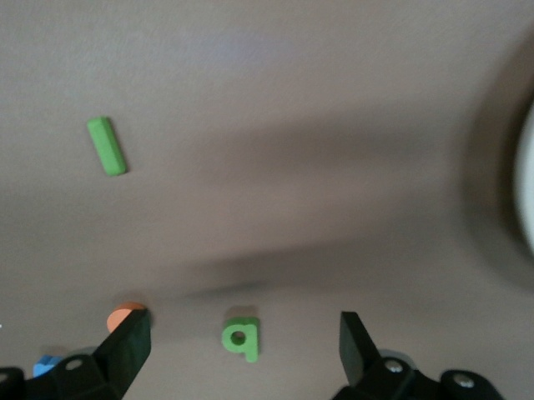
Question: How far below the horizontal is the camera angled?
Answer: Approximately 74 degrees.

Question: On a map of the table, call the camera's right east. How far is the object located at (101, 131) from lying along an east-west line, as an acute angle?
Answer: Approximately 75 degrees.

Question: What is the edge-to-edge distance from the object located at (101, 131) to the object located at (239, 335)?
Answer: Approximately 11.5 centimetres.

